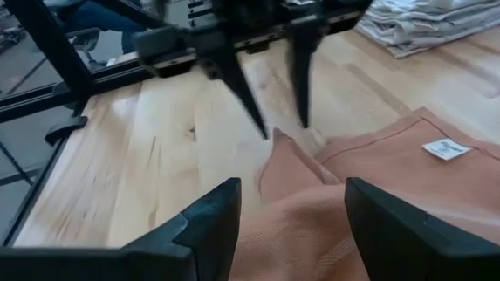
Question: How far must the arm move sideways so the gripper is aligned with the cloth at (483, 189) in inches? Answer in JSON. Positive means left.
Answer: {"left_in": -6}

Question: What's the approach-axis offset to the white label at (442, 148) from the fingertips in inches? Answer in JSON.
Answer: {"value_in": 5}

Question: Lateral shift needed to align the end effector with the white label at (442, 148) in inches? Answer in JSON. Positive means left.
Answer: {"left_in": -6}

Question: Robot self-check: advance 8 inches in gripper direction; still short of the cloth at (483, 189)? Answer in JSON.
Answer: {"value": false}

